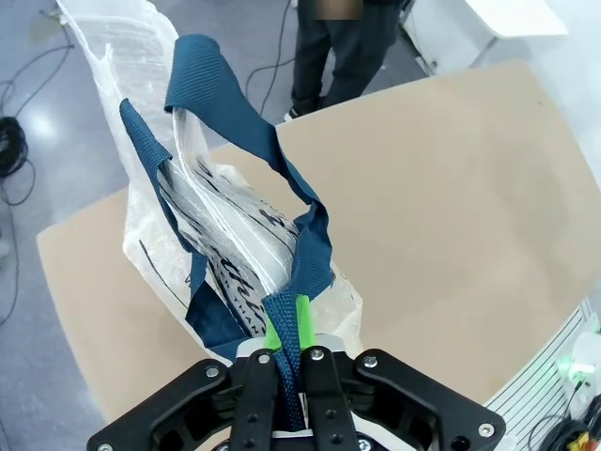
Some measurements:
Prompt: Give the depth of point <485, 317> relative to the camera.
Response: It's roughly 519 mm from the lens.

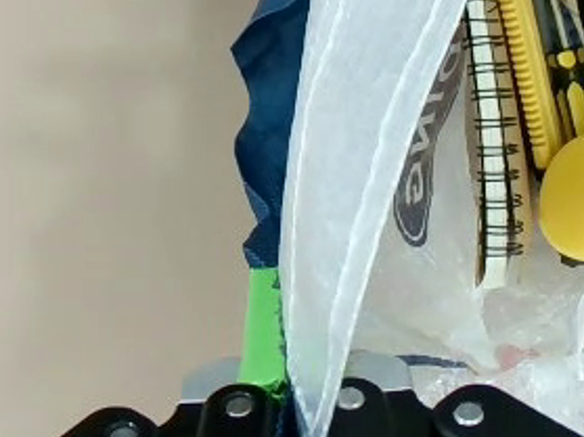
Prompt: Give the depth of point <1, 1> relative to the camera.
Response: It's roughly 346 mm from the lens.

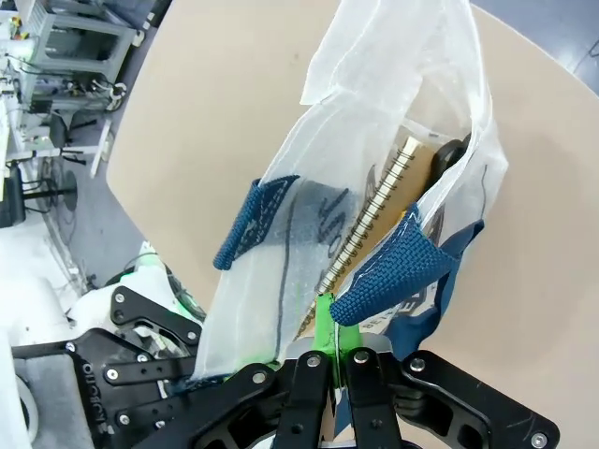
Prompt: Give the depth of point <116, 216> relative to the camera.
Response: It's roughly 2228 mm from the lens.

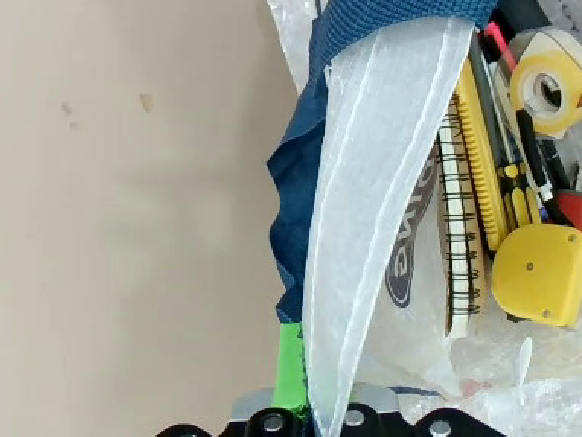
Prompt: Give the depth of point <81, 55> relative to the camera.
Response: It's roughly 359 mm from the lens.

